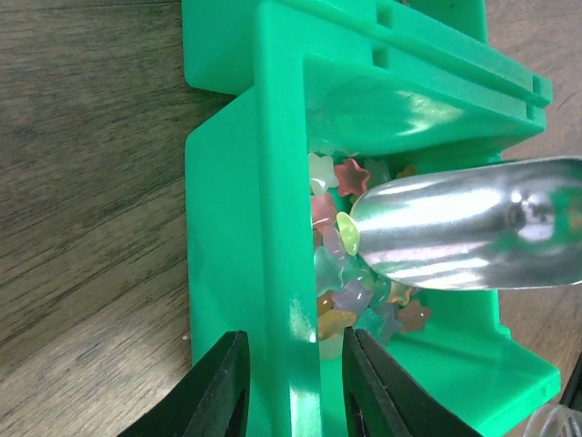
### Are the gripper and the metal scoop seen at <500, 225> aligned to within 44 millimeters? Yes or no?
no

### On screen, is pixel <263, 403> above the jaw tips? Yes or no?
No.

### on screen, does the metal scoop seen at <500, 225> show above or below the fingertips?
The metal scoop seen at <500, 225> appears above the fingertips in the camera image.

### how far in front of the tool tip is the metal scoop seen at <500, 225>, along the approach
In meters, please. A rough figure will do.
The metal scoop seen at <500, 225> is 0.06 meters ahead.

